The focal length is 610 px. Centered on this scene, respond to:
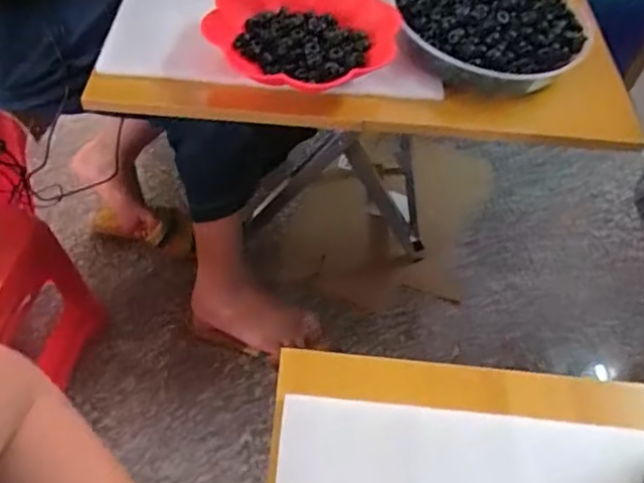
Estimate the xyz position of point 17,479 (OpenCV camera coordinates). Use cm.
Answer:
(-16.1, 12.6, 31.8)

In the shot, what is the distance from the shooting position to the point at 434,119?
0.667 meters

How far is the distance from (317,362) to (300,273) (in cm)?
62.6

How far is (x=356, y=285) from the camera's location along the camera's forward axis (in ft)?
3.675

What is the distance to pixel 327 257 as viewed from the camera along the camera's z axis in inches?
44.60

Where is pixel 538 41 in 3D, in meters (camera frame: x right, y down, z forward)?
(0.240, -0.222, 0.680)

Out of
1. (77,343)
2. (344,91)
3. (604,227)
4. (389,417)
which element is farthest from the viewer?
(604,227)

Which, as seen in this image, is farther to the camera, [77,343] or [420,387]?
[77,343]

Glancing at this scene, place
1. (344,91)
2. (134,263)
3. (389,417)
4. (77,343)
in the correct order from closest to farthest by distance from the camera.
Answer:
1. (389,417)
2. (344,91)
3. (77,343)
4. (134,263)

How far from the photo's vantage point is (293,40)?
668mm

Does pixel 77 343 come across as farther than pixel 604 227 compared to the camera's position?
No

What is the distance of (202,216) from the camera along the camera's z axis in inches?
36.40

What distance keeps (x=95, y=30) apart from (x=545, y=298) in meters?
0.908

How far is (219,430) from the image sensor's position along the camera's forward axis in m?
0.933

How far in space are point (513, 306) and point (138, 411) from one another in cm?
68.9

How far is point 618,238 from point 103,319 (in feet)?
3.262

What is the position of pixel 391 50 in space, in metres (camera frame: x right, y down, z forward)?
(0.074, -0.203, 0.642)

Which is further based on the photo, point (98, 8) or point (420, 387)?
point (98, 8)

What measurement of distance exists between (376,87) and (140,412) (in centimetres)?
62.7

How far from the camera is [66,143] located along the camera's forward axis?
4.082 ft

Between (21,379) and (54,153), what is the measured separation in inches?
40.59

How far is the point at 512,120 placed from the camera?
68.2cm

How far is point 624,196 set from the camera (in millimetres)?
1279
